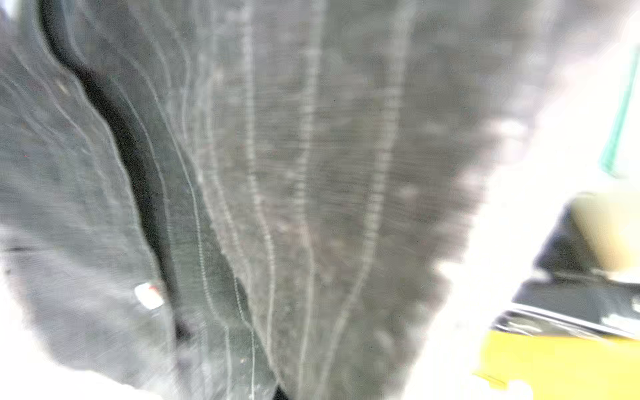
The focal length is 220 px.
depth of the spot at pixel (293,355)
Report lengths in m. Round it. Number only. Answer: 0.07
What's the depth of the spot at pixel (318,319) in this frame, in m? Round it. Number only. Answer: 0.07
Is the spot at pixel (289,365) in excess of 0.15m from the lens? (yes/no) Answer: no
